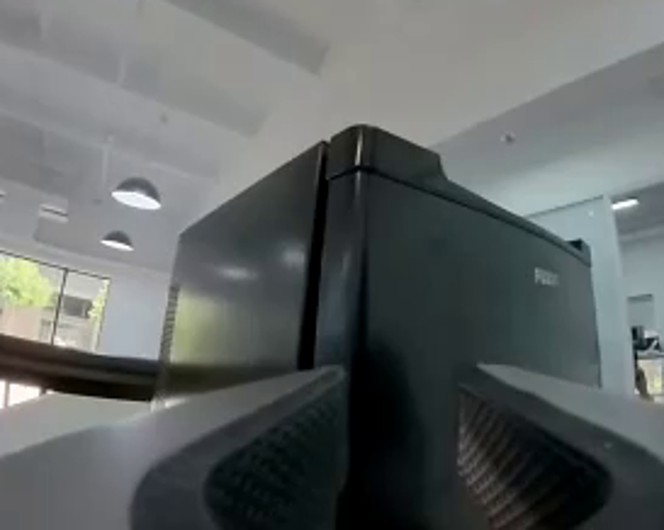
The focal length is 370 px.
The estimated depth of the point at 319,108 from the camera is 3.36 metres.
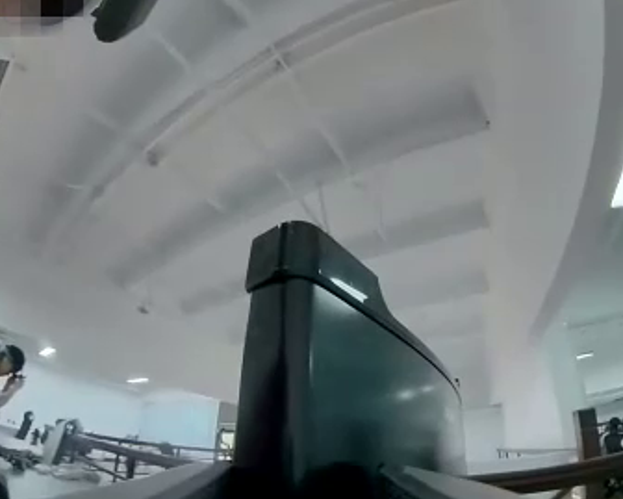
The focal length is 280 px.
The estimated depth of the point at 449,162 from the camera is 2.96 metres.
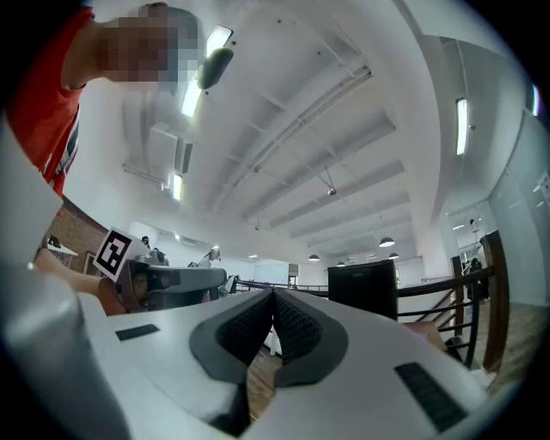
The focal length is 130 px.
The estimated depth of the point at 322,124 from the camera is 2.05 metres.
